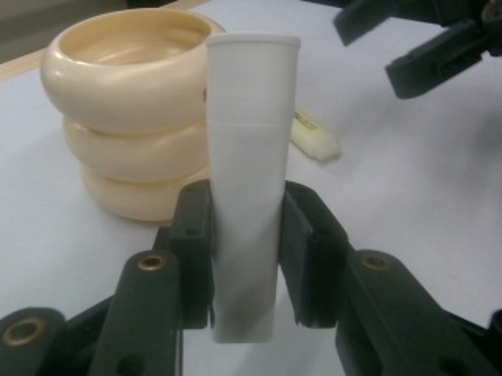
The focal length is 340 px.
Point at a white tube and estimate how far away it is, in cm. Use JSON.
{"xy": [248, 157], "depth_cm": 8.1}
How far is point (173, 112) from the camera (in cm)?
15.6
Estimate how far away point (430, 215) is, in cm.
20.9
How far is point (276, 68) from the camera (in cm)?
7.5
